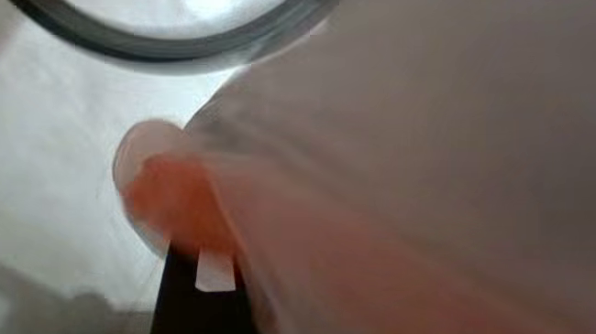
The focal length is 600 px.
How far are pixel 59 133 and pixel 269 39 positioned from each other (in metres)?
0.179

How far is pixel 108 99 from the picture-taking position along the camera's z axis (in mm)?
393

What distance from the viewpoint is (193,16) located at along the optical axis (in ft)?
1.177

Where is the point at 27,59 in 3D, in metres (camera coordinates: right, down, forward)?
(-0.190, -0.075, 0.390)

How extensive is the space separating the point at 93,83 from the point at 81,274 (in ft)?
0.648

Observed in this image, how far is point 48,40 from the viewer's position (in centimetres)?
37.7

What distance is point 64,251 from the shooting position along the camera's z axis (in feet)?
1.610

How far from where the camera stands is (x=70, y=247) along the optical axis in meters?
0.486

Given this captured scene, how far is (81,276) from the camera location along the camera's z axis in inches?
19.91

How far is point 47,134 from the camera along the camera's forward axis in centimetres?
42.2

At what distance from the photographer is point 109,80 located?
1.264ft

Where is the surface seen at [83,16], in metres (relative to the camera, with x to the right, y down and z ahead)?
(-0.136, -0.096, 0.358)

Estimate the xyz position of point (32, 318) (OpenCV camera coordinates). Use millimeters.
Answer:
(-263, 152, 560)

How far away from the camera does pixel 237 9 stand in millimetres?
356
